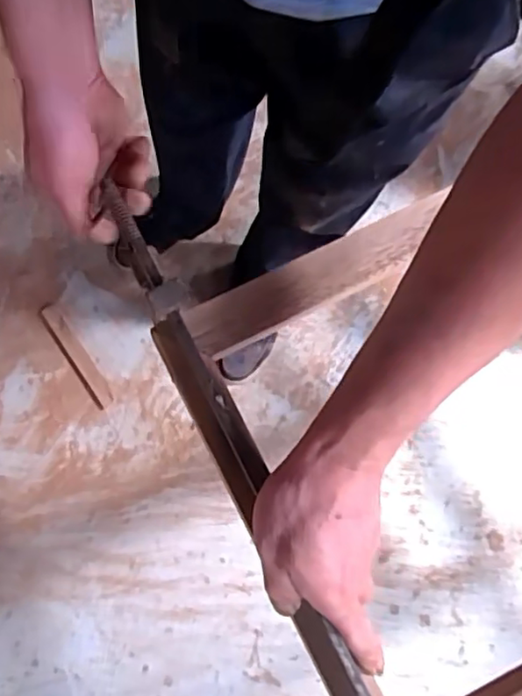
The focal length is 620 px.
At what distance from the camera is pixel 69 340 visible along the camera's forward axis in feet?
3.747

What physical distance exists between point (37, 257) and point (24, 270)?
0.123ft

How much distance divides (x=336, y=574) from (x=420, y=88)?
15.83 inches

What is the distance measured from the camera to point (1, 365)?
111.7 centimetres

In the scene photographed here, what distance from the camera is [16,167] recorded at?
4.078 ft

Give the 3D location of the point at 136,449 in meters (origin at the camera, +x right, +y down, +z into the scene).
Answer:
(-0.241, 0.192, 1.115)

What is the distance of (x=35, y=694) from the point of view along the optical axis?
1002 millimetres

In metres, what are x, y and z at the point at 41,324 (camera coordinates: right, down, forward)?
(-0.430, -0.040, 1.144)

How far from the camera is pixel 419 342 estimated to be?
31.4 centimetres

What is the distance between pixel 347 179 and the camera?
69.8 centimetres

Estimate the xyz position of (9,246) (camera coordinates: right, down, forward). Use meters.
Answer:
(-0.513, -0.198, 1.190)

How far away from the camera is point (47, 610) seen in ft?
3.397

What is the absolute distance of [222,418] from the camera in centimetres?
39.0

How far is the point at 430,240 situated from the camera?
0.340 m
